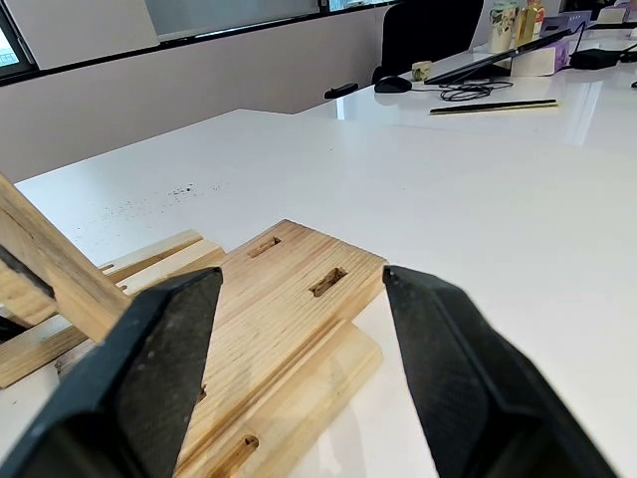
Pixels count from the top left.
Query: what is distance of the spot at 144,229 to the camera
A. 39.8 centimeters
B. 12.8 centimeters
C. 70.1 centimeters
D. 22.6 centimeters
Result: A
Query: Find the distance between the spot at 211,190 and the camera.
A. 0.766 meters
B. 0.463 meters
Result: B
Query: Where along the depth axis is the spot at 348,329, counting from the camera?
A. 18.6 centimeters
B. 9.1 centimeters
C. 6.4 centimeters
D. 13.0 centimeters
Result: A
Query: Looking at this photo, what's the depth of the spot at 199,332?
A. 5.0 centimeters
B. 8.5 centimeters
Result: B
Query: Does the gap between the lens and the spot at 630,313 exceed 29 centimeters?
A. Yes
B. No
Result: B
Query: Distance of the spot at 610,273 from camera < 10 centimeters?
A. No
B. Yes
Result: A
